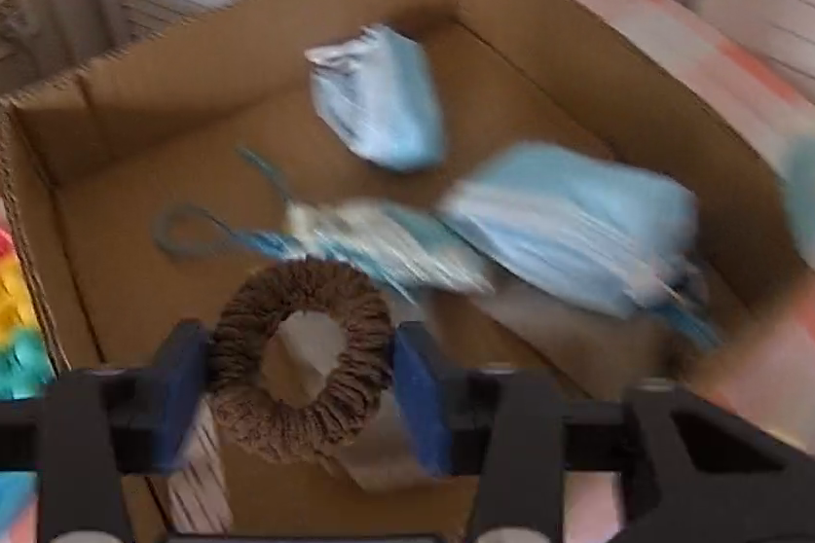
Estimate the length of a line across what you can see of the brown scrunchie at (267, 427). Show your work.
Actual size ≈ 4.3 cm
Edges: (298, 460), (302, 259)
Apparent size = √((302 − 298)² + (460 − 259)²) = 201 px
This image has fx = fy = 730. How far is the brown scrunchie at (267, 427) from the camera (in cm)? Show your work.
Depth = focal length × actual size / apparent size = 730 × 4.3 / 201 = 15.6 cm
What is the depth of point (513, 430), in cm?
8.4
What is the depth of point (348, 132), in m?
0.316
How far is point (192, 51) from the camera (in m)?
0.336
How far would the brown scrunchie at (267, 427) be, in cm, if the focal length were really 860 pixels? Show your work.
Depth = focal length × actual size / apparent size = 860 × 4.3 / 201 = 18.4 cm
